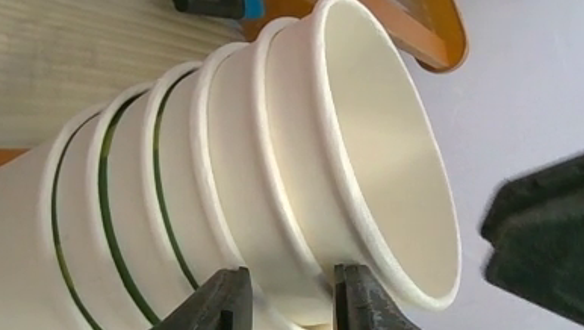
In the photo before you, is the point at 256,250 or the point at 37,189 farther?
the point at 37,189

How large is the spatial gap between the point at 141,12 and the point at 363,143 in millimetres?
258

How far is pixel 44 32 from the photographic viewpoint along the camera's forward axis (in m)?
0.343

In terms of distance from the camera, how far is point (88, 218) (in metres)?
0.163

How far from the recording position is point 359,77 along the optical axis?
0.657 feet

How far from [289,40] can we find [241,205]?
0.039 meters

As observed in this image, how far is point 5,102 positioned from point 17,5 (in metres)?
0.055

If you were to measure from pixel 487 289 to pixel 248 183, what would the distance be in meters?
0.541

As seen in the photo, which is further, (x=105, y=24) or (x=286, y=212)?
(x=105, y=24)

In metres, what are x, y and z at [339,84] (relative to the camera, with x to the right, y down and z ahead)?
(0.015, -0.025, 0.200)

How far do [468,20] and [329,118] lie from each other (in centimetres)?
42.8

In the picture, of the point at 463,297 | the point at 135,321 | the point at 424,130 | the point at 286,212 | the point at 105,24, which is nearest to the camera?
the point at 286,212

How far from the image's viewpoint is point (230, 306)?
0.117m

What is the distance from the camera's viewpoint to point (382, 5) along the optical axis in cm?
34.2

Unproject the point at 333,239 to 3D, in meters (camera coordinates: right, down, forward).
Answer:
(0.009, 0.016, 0.140)

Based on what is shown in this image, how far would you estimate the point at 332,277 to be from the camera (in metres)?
0.145

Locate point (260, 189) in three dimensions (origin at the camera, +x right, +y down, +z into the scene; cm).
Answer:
(-0.7, 0.5, 14.3)

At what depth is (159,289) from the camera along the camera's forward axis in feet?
0.517

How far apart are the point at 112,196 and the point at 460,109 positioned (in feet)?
1.461

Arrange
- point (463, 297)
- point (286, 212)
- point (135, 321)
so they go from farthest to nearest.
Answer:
1. point (463, 297)
2. point (135, 321)
3. point (286, 212)

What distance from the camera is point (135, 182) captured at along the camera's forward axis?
15.6 centimetres

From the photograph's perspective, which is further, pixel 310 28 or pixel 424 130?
pixel 424 130

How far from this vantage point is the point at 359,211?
0.444ft
